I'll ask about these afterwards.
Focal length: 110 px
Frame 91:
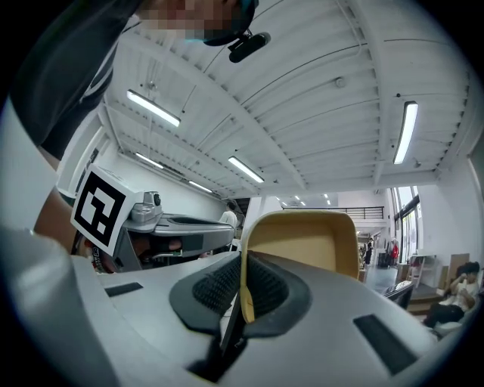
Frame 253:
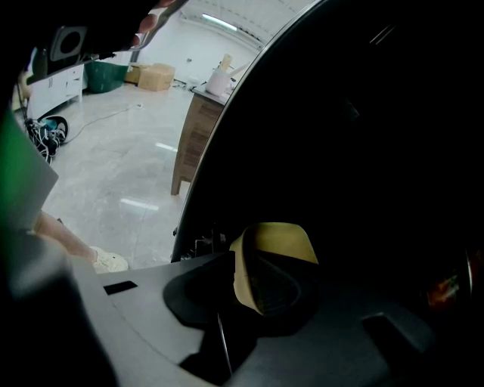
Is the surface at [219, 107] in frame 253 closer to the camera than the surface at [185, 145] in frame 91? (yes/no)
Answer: Yes.
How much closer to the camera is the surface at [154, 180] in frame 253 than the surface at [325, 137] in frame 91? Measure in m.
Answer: 0.99 m.
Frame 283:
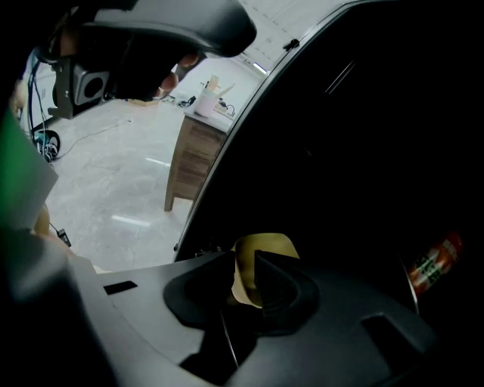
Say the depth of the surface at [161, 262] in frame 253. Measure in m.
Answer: 0.66 m.
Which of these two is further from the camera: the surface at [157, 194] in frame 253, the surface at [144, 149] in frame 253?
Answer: The surface at [144, 149] in frame 253.
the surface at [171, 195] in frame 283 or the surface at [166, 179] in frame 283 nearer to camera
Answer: The surface at [171, 195] in frame 283.
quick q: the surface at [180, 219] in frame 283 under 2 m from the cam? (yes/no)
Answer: Yes.
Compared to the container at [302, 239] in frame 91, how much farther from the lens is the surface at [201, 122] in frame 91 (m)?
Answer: 2.09 m.
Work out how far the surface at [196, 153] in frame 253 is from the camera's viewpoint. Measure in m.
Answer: 0.66 m.
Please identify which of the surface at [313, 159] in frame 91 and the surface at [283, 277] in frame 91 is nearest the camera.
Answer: The surface at [283, 277] in frame 91.
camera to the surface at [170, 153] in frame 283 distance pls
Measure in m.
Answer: 1.49 m.
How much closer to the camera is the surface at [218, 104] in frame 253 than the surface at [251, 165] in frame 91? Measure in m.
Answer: 2.91 m.
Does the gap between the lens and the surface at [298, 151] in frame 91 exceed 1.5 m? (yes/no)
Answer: Yes.
